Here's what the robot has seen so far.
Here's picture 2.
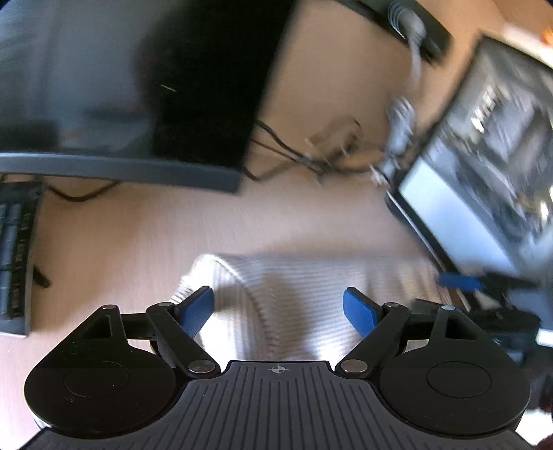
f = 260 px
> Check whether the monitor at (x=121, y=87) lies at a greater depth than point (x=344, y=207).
no
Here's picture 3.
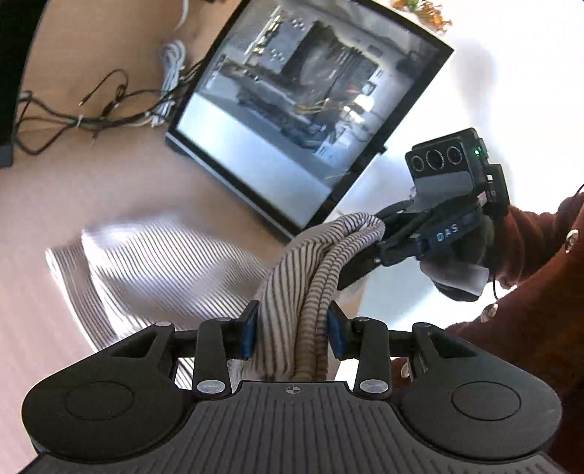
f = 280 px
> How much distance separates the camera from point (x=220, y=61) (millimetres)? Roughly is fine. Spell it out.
four hundred ten millimetres
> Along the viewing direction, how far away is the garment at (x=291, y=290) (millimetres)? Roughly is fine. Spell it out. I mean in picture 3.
one hundred twenty-six millimetres
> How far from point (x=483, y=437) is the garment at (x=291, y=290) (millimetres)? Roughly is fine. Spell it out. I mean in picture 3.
one hundred one millimetres
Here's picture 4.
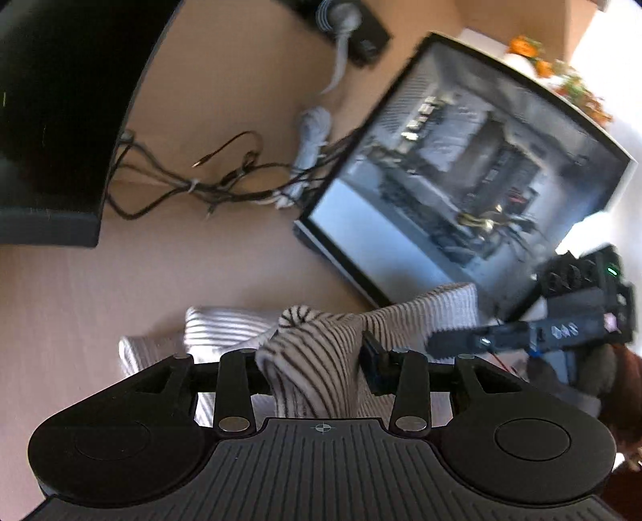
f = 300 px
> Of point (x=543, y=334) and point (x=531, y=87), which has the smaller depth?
point (x=543, y=334)
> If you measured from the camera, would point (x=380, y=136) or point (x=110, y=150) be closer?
point (x=110, y=150)
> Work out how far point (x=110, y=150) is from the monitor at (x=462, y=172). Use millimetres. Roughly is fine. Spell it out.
three hundred eighty-three millimetres
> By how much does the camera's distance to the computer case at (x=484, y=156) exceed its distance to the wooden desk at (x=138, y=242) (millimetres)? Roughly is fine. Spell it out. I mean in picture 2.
seventy-nine millimetres
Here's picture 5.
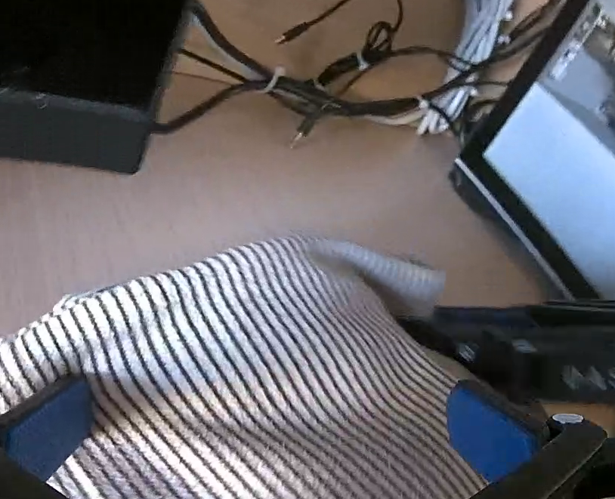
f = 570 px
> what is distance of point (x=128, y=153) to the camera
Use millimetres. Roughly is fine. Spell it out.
one hundred thirty-seven millimetres
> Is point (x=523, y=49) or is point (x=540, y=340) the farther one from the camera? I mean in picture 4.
point (x=523, y=49)
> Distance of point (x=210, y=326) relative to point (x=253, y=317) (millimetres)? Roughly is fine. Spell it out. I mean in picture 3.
twenty-four millimetres
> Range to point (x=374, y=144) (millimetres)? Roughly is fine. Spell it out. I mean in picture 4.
four hundred twenty-five millimetres
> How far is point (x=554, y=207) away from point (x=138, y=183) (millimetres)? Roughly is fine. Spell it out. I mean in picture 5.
three hundred nineteen millimetres
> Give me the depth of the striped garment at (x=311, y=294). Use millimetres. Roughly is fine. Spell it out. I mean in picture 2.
one hundred seventy-one millimetres
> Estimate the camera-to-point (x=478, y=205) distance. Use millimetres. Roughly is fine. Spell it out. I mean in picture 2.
three hundred fifteen millimetres
